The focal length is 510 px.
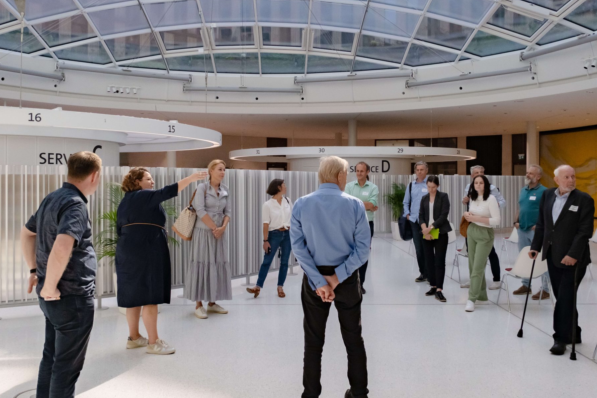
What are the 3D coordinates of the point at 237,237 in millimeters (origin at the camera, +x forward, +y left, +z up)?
(8171, 977, -612)

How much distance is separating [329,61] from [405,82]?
3092 mm

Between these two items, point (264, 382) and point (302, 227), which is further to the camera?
point (264, 382)

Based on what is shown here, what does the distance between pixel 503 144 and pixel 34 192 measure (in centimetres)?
2678

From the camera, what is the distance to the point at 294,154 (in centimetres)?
1969

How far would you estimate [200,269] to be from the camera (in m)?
6.26

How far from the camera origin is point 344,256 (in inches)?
139

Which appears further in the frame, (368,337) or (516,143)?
(516,143)

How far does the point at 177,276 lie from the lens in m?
7.11

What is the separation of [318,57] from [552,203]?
15861 millimetres

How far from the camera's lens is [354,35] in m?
18.6

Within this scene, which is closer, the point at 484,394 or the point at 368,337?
the point at 484,394

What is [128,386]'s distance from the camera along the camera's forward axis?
164 inches

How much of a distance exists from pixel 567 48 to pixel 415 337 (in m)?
13.3

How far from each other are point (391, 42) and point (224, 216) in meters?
14.5

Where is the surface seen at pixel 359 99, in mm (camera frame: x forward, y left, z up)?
(20095, -2399, 3960)

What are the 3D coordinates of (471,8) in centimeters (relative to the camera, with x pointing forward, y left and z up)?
(1589, -546, 599)

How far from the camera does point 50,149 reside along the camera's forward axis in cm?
1049

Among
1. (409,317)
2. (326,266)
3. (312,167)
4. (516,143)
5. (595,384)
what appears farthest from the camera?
(516,143)

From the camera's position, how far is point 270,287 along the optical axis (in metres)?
8.35

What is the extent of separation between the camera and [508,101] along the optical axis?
17.6 meters

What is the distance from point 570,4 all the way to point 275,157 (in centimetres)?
1166

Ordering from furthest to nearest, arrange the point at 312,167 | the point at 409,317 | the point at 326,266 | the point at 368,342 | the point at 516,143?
the point at 516,143 > the point at 312,167 > the point at 409,317 > the point at 368,342 > the point at 326,266
